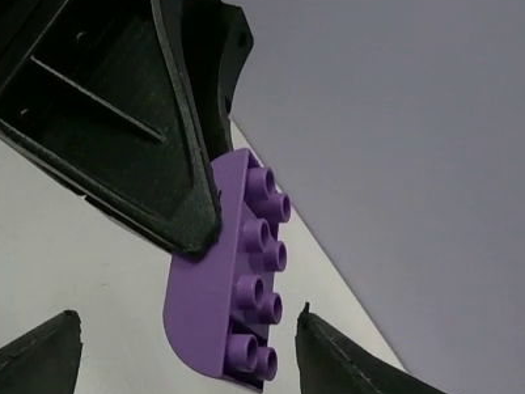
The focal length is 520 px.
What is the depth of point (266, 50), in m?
0.620
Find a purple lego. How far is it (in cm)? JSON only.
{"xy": [236, 276], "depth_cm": 12.9}
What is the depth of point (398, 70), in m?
0.461
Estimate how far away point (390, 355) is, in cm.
55.6
